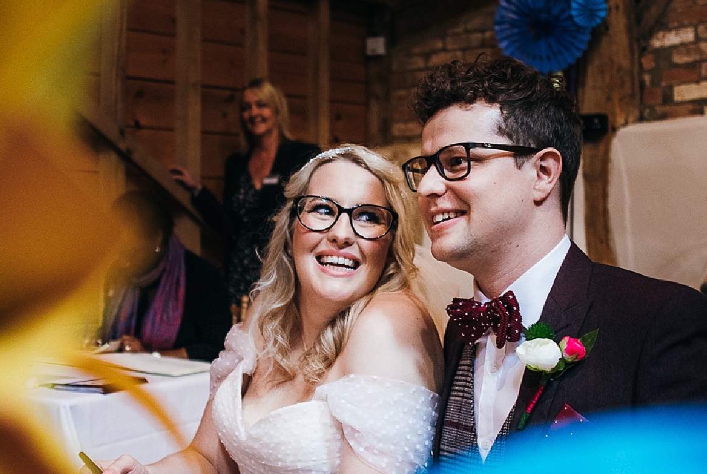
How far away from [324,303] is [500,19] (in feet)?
10.6

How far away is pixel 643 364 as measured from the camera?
1.47 meters

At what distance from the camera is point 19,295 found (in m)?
0.22

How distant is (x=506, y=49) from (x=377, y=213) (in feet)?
10.4

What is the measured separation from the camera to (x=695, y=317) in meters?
1.50

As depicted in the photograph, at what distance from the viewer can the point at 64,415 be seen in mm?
2679

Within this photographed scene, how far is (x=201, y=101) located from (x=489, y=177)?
4583mm

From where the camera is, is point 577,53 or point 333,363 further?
point 577,53

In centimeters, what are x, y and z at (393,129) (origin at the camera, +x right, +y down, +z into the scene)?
(30, -78, 679)

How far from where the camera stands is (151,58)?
228 inches

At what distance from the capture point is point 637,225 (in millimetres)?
4722

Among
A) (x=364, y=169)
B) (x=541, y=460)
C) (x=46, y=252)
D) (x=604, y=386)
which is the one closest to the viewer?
(x=46, y=252)

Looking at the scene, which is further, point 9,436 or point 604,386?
point 604,386

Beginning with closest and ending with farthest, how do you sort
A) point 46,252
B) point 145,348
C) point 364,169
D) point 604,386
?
point 46,252 → point 604,386 → point 364,169 → point 145,348

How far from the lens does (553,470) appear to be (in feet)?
0.87

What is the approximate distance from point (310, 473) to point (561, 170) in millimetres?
740

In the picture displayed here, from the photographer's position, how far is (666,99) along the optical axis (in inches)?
189

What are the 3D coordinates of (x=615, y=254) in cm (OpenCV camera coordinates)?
(140, 9, 480)

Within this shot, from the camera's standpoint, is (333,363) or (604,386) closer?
(604,386)

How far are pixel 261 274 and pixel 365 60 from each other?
511cm

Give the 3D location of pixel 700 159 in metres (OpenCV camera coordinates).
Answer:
(1.72, -0.38, 4.48)

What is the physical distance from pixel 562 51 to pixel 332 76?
2406 millimetres

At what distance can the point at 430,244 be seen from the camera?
177 centimetres
